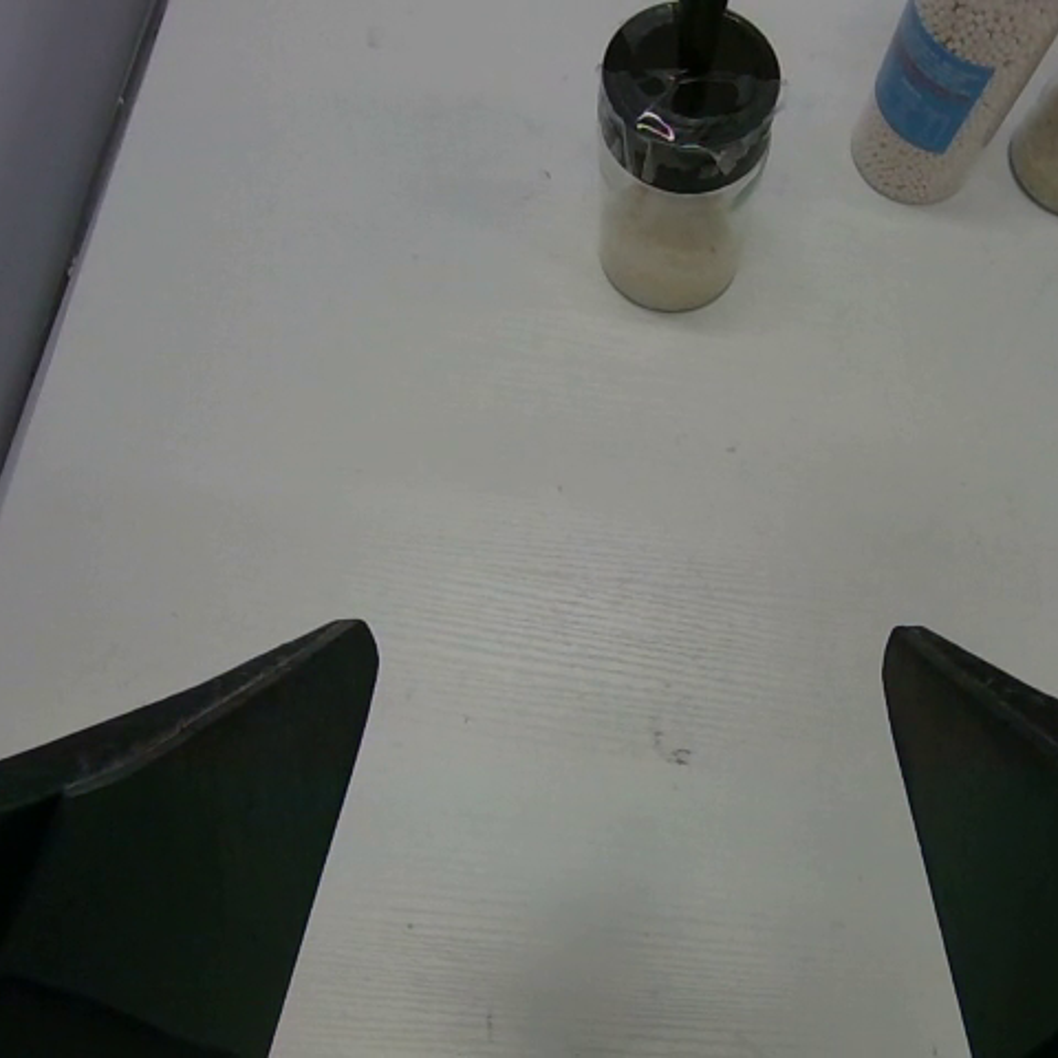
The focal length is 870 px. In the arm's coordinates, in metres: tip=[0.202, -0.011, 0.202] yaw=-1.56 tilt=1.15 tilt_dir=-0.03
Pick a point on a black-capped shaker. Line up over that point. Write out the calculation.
Black-capped shaker: at (675, 166)
Where the gripper would land: (610, 716)
Error right in the picture ≈ 0.018 m
Error up in the picture ≈ 0.175 m
Picture right, in the arm's axes = (cos(yaw), sin(yaw)) = (cos(-1.56), sin(-1.56)) = (0.011, -1.000)
Picture up, in the arm's axes = (-sin(yaw), cos(yaw)) = (1.000, 0.011)
Move = error right × picture right + error up × picture up = 0.018 × (0.011, -1.000) + 0.175 × (1.000, 0.011) = (0.175, -0.016) m
Target = tip + move = (0.202, -0.011) + (0.175, -0.016) = (0.377, -0.027) m
Distance to move = √(0.175² + (-0.016)²) = 0.176 m
Already lined up (within 0.02 m)? 0.176 ≥ 0.02, so no
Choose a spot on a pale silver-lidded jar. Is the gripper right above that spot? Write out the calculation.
Pale silver-lidded jar: at (955, 91)
Where the gripper would land: (610, 716)
Error right in the picture ≈ 0.132 m
Error up in the picture ≈ 0.238 m
Picture right, in the arm's axes = (cos(yaw), sin(yaw)) = (cos(-1.56), sin(-1.56)) = (0.011, -1.000)
Picture up, in the arm's axes = (-sin(yaw), cos(yaw)) = (1.000, 0.011)
Move = error right × picture right + error up × picture up = 0.132 × (0.011, -1.000) + 0.238 × (1.000, 0.011) = (0.239, -0.129) m
Target = tip + move = (0.202, -0.011) + (0.239, -0.129) = (0.441, -0.140) m
Distance to move = √(0.239² + (-0.129)²) = 0.272 m
Lined up (within 0.02 m)? 0.272 ≥ 0.02, so no
